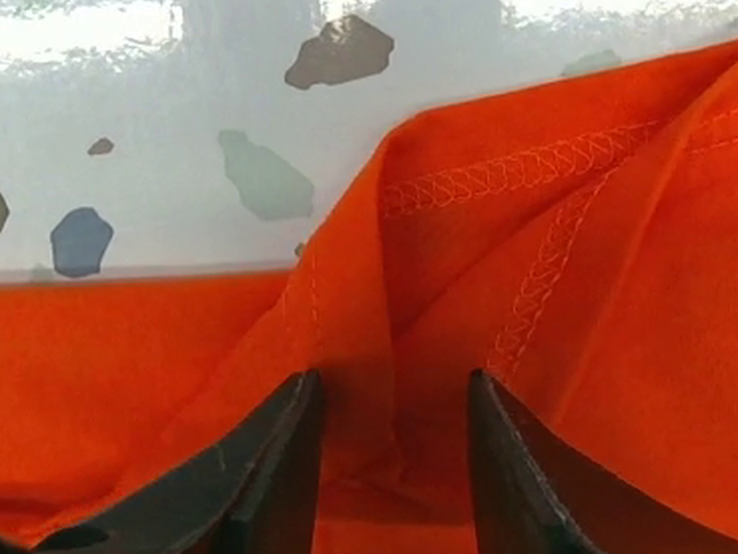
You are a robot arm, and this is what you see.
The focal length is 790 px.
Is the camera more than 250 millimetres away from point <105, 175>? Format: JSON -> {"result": false}
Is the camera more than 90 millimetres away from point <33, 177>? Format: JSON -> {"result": true}
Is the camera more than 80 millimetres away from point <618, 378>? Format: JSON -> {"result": true}
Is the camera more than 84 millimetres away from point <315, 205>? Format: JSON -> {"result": true}
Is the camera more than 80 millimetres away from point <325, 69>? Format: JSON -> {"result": true}
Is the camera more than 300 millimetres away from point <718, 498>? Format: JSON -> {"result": false}
